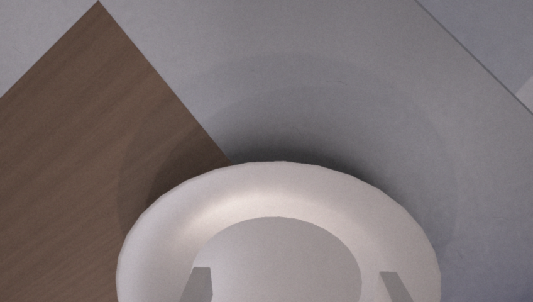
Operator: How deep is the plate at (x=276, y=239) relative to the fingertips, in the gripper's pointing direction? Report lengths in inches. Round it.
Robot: approximately 3 in
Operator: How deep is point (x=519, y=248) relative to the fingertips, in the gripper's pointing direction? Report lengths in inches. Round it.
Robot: approximately 3 in
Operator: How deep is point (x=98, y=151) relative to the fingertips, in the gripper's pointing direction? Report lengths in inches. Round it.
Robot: approximately 3 in
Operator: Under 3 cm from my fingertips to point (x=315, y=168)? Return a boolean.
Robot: false
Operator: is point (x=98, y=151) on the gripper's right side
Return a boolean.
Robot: false
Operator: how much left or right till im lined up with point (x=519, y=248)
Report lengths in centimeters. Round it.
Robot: right 19 cm
